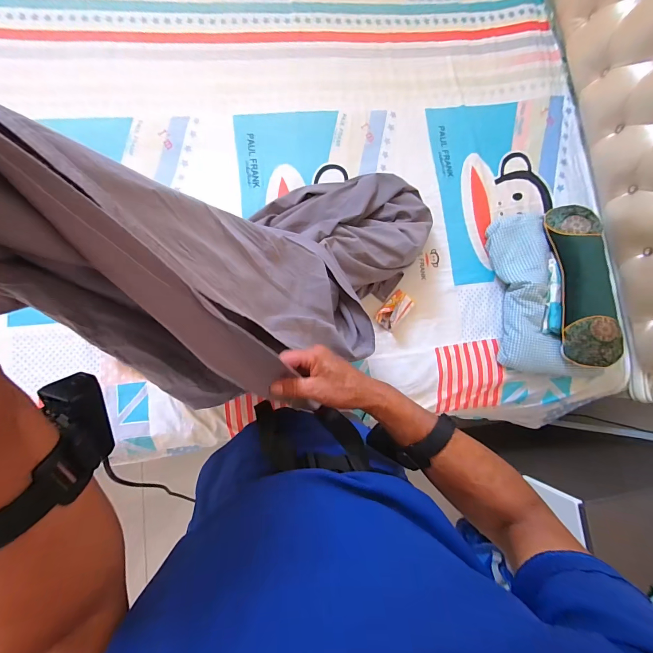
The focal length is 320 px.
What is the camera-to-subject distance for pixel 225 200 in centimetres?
92.3

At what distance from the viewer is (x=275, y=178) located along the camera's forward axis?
36.82 inches

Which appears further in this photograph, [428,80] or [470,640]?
[428,80]

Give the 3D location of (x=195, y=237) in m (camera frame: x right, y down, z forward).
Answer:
(-0.131, -0.090, 0.325)

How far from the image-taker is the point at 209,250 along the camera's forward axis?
34.3cm

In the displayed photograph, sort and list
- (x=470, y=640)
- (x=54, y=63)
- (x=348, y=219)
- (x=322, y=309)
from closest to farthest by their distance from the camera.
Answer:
(x=470, y=640), (x=322, y=309), (x=348, y=219), (x=54, y=63)

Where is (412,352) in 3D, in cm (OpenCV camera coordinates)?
(24.3, 7.2, 91.4)

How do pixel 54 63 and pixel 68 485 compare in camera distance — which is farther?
pixel 54 63

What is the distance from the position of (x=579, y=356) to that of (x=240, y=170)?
105.7cm

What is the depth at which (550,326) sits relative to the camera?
0.888 meters

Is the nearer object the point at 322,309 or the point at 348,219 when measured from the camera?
the point at 322,309

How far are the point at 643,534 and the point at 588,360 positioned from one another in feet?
1.369

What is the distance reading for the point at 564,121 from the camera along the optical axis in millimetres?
1009

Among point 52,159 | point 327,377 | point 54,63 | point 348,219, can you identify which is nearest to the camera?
point 52,159

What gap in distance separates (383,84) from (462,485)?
111.6cm

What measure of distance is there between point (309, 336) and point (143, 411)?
22.09 inches

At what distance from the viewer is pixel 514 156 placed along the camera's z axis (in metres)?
1.021

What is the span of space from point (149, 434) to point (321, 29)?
1.287 meters

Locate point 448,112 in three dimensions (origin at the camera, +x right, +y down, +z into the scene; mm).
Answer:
(387, -680, 1026)

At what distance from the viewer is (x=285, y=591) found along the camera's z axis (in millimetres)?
239

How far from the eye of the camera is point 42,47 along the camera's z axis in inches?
36.79

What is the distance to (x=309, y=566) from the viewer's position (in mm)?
257

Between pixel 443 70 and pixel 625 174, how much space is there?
2.007 ft
